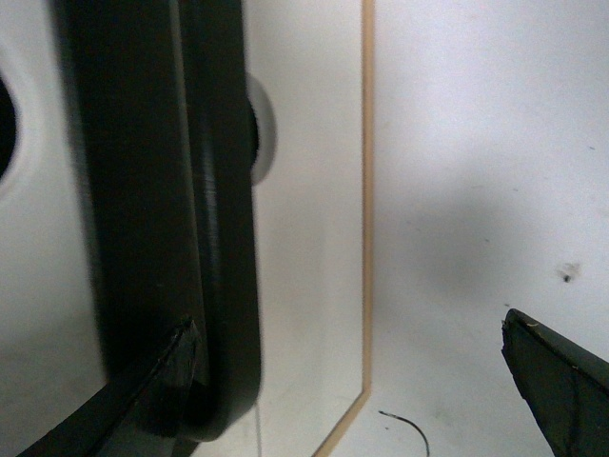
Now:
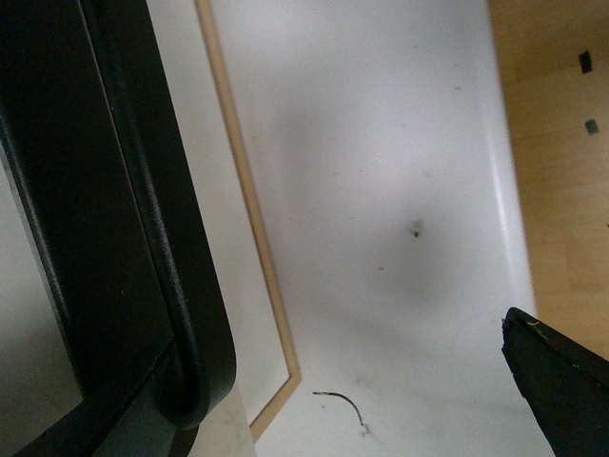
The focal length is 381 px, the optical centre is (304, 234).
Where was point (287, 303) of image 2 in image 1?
[377, 312]
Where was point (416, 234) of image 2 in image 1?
[566, 278]
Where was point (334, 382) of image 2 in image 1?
[408, 408]
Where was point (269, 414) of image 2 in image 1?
[339, 431]
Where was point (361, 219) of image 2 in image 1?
[497, 244]
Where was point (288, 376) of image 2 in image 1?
[362, 390]
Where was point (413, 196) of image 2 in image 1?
[577, 234]
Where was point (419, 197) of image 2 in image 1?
[585, 237]
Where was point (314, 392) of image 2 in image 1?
[380, 411]
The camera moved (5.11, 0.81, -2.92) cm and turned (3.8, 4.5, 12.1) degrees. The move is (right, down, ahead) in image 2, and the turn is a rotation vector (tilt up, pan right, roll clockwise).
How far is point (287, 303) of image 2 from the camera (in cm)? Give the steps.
Same point in image 1: (377, 312)
Lens distortion: small
With the camera's turn undone = (377, 312) rotated by (-3.8, -4.5, -12.1) degrees = (365, 323)
Parallax in x = 365 − 287 = 78 px
Pixels from centre = 365 − 304 = 61 px
Depth = (focal length × move right − pixels from centre × move ahead) / parallax = (381 × 5.11 − 61 × (-2.92)) / 78 = (1946.91 − (-178.12)) / 78 = 2125.03 / 78 = 27.2 cm
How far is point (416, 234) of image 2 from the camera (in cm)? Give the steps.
Same point in image 1: (566, 278)
Lens distortion: small
With the camera's turn undone = (566, 278) rotated by (-3.8, -4.5, -12.1) degrees = (531, 250)
Parallax in x = 531 − 416 = 115 px
Pixels from centre = 531 − 304 = 227 px
Depth = (focal length × move right − pixels from centre × move ahead) / parallax = (381 × 5.11 − 227 × (-2.92)) / 115 = (1946.91 − (-662.84)) / 115 = 2609.75 / 115 = 22.7 cm
